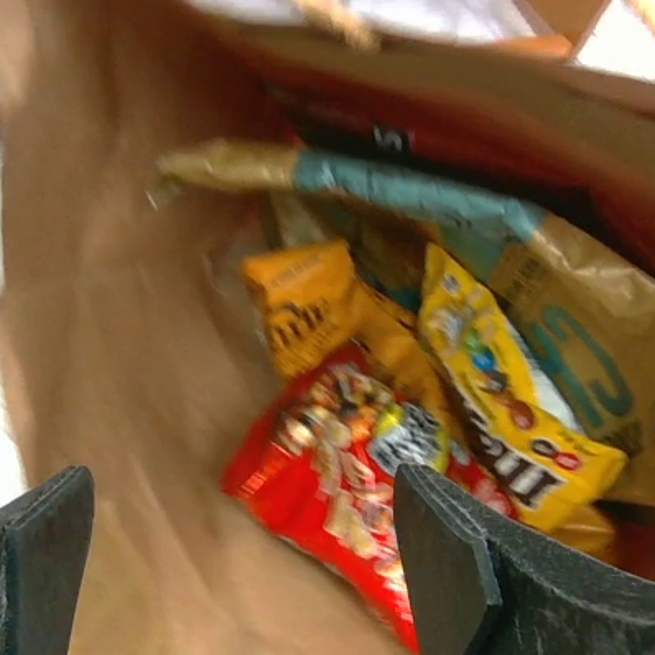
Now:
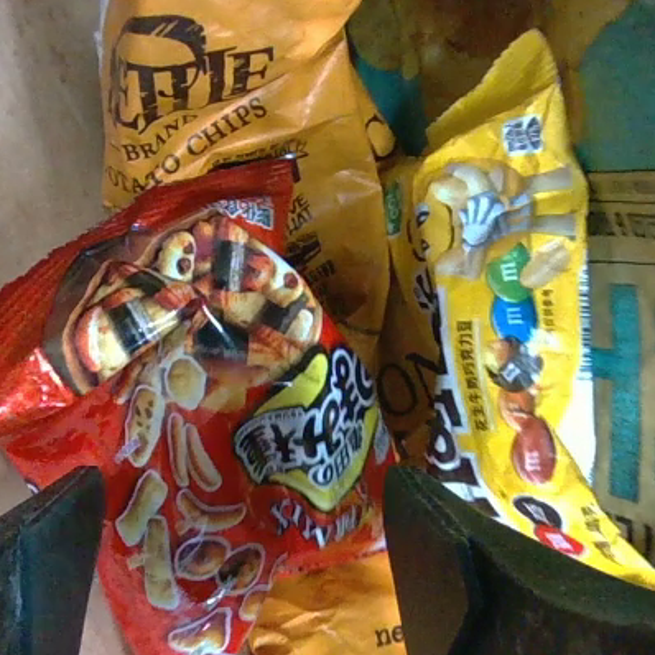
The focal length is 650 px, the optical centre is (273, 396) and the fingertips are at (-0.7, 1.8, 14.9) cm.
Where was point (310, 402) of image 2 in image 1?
[398, 424]
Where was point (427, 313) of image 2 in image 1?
[450, 379]
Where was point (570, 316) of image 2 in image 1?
[511, 348]
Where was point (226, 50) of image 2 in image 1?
[307, 308]
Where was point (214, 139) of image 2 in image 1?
[318, 345]
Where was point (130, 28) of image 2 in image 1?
[267, 311]
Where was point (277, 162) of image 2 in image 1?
[352, 344]
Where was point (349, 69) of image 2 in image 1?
[375, 295]
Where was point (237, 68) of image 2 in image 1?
[315, 313]
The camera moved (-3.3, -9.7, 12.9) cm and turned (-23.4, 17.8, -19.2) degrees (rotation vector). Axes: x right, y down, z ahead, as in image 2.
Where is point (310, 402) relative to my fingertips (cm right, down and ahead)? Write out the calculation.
Match in image 1: (398, 424)
Lens distortion: small
Corrected for the turn = (398, 424) rotated by (23.4, -17.8, 19.2) degrees = (226, 159)
Shift in y = 159 - 402 = -243 px
Pixels from centre = 159 - 396 = -237 px
Depth = (focal length × move down - pixels from centre × move ahead) / shift = (650 × (-9.7) - (-237) × 12.9) / (-243) = (-6305 - (-3057.3)) / (-243) = -3247.7 / (-243) = 13.4 cm
Right of the camera = (x - centre x) × depth / focal length = (310 - 273) × 13.4 / 650 = 0.8 cm
Down from the camera = (y - centre y) × depth / focal length = (402 - 396) × 13.4 / 650 = 0.1 cm
Offset = (right, down, depth) - fingertips = (0.8, 0.1, 13.4) - (-0.7, 1.8, 14.9) = (1.5, -1.7, -1.5) cm
Is that point where the fingertips would close? no
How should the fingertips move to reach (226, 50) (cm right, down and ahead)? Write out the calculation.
Match in image 1: (307, 308)
Lens distortion: small
Corrected for the turn = (307, 308) rotated by (23.4, -17.8, 19.2) degrees = (175, -17)
Shift in y = -17 - 50 = -67 px
Pixels from centre = -17 - 396 = -413 px
Depth = (focal length × move down - pixels from centre × move ahead) / shift = (650 × (-9.7) - (-413) × 12.9) / (-67) = (-6305 - (-5327.7)) / (-67) = -977.3 / (-67) = 14.6 cm
Right of the camera = (x - centre x) × depth / focal length = (226 - 273) × 14.6 / 650 = -1.1 cm
Down from the camera = (y - centre y) × depth / focal length = (50 - 396) × 14.6 / 650 = -7.8 cm
Offset = (right, down, depth) - fingertips = (-1.1, -7.8, 14.6) - (-0.7, 1.8, 14.9) = (-0.4, -9.6, -0.3) cm
Is that point where the fingertips would close? no
